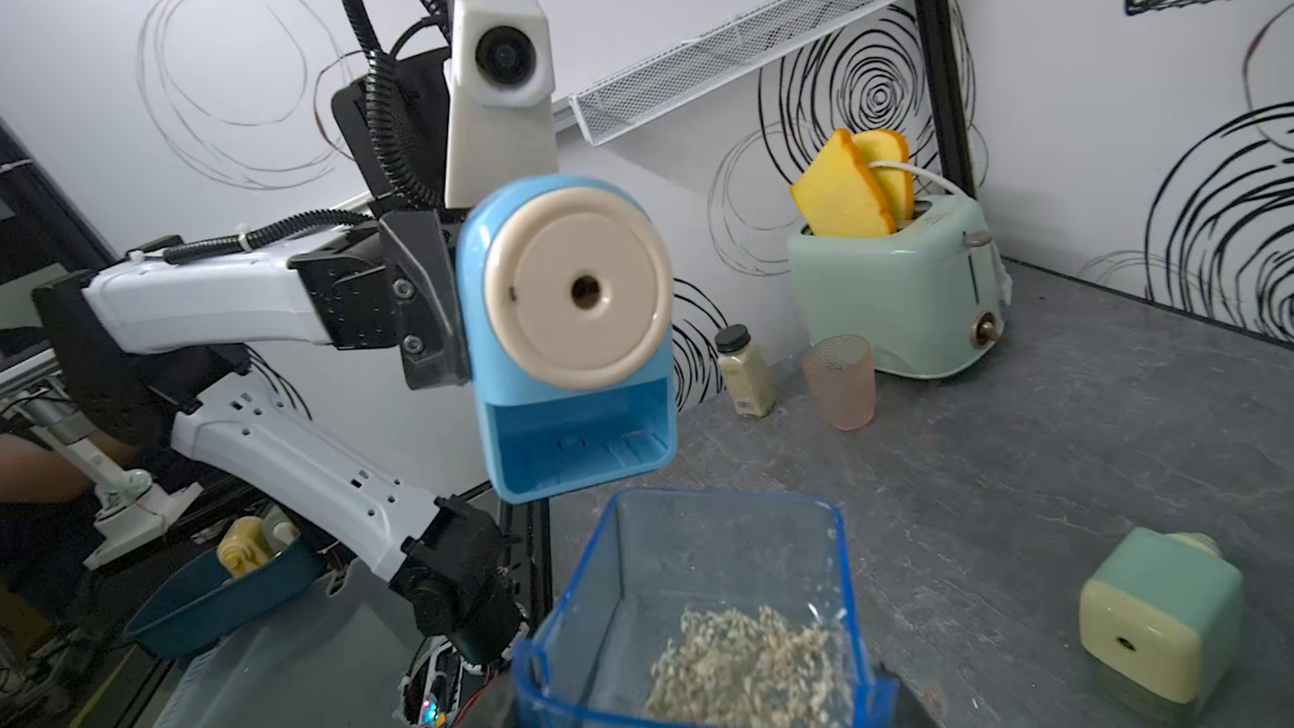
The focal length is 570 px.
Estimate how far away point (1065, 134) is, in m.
0.67
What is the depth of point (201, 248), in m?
0.36
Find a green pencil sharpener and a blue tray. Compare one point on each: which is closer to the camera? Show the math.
Green pencil sharpener: at (1163, 600), depth: about 30.2 cm
Blue tray: at (199, 606), depth: about 73.6 cm
Depths: 30.2 < 73.6
Closer: green pencil sharpener
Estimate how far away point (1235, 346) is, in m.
0.53
